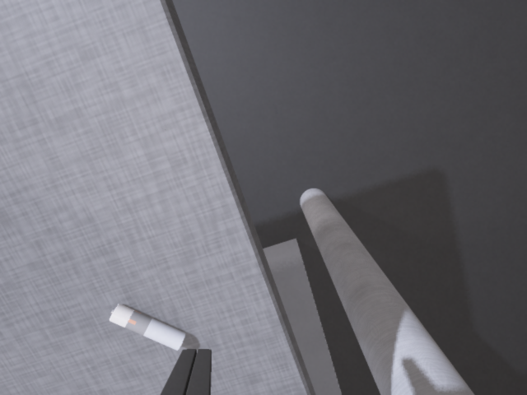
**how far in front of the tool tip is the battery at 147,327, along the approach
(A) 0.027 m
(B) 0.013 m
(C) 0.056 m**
C

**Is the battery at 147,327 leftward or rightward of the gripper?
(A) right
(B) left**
B

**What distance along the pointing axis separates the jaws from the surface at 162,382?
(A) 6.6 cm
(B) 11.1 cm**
A

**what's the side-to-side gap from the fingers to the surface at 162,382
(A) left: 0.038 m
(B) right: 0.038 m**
A

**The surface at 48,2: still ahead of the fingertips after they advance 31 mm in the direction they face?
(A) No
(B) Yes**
B

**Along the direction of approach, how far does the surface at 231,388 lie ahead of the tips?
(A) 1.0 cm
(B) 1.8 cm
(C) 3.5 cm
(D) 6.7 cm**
D

